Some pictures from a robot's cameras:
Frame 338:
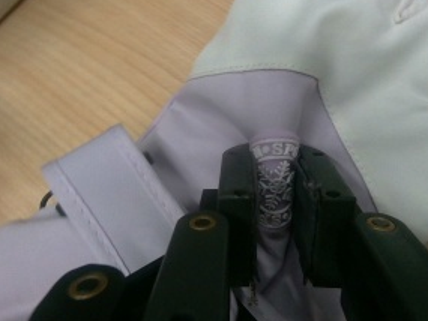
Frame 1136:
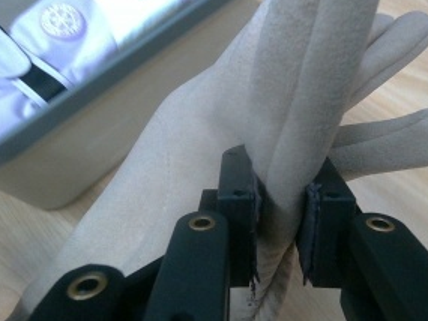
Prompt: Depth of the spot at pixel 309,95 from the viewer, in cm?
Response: 6.9 centimeters

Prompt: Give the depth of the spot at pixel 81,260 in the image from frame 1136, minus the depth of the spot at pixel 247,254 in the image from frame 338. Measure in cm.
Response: 3.9 centimeters

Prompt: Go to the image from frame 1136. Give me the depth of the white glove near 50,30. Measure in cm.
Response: 24.8 centimeters

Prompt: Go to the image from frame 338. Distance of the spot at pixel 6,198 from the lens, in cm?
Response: 17.8 centimeters

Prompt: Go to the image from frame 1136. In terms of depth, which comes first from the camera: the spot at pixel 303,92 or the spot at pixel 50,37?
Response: The spot at pixel 303,92

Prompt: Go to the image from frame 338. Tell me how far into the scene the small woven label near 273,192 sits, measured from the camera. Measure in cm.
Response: 9.4 centimeters

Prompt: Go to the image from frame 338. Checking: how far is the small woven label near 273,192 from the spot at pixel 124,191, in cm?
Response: 4.3 centimeters

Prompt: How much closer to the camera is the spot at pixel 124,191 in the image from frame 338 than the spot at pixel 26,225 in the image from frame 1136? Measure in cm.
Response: 16.2 centimeters

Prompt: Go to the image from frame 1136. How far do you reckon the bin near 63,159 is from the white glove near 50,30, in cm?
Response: 10.0 centimeters

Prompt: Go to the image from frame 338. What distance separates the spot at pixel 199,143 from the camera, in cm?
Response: 11.5 centimeters

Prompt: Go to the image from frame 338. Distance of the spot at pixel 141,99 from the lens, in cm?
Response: 18.3 centimeters

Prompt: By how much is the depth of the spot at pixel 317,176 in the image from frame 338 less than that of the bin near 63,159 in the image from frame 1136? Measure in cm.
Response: 14.0 centimeters

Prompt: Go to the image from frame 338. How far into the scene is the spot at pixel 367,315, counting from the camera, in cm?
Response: 6.1 centimeters

